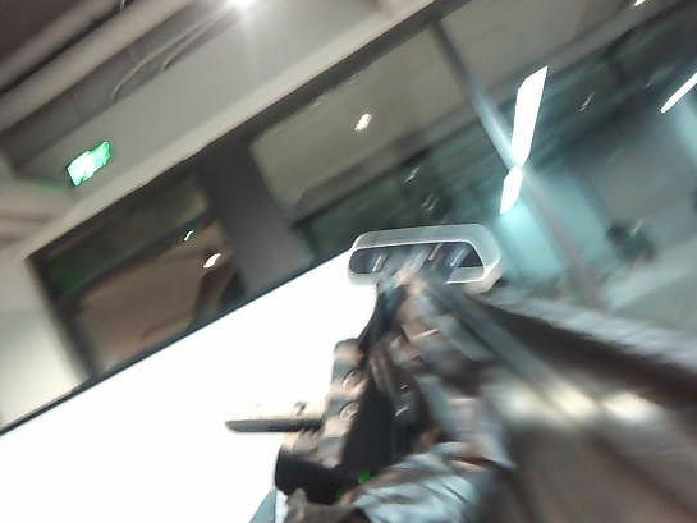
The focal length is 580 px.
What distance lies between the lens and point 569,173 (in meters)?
3.323

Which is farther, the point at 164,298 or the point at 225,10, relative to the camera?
the point at 164,298

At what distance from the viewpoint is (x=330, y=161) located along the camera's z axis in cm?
358.3

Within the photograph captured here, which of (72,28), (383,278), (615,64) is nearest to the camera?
(383,278)

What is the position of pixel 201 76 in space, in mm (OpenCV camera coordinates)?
(-722, -910, 2855)

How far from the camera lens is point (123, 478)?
1088mm

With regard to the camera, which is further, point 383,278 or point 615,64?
point 615,64

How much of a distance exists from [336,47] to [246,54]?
0.450 m

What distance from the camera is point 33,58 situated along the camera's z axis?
9.328 feet

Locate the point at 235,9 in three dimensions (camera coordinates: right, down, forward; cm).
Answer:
(-54.1, -121.1, 280.8)

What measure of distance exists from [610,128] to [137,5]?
2.546 m

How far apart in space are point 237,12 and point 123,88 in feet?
2.313

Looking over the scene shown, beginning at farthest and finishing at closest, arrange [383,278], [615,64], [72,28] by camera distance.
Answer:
[615,64], [72,28], [383,278]

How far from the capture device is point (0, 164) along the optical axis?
9.169 feet

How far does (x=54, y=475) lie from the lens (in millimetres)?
1139

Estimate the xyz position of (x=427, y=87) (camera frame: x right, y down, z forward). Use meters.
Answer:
(0.436, -0.958, 3.228)

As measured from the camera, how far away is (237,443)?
1.026 metres

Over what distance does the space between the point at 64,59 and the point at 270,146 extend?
3.536 feet

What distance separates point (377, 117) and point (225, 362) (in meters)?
2.509

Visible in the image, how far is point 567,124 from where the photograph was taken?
335.2cm

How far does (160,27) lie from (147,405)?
2357 mm

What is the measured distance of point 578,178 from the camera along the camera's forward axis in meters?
3.306
